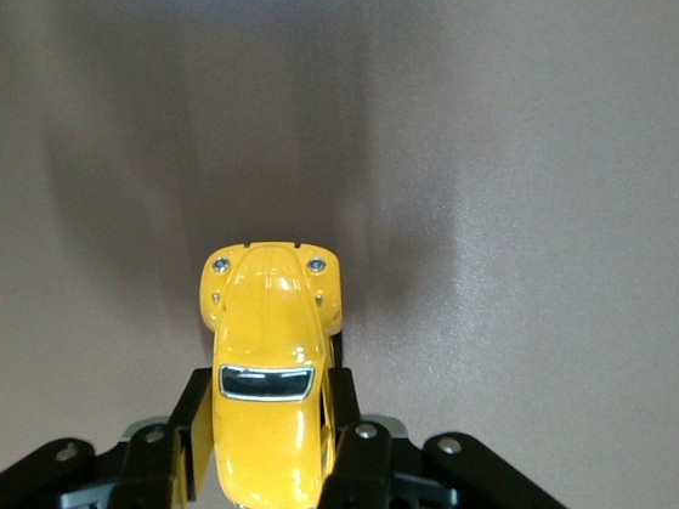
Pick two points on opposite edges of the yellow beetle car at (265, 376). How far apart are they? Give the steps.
Physical size ≈ 3.4 cm
Endpoints: (212, 379), (326, 373)
Apparent size = √((326 - 212)² + (379 - 373)²) = 114 px
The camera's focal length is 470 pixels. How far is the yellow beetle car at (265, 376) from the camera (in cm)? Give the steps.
Distance from the camera = focal length × physical size / apparent size = 470 × 3.4 / 114 = 14.0 cm
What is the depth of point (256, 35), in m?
0.147
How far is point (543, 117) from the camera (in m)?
0.144
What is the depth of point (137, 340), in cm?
17.6
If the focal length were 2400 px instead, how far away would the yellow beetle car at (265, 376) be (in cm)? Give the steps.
Distance from the camera = focal length × physical size / apparent size = 2400 × 3.4 / 114 = 71.6 cm
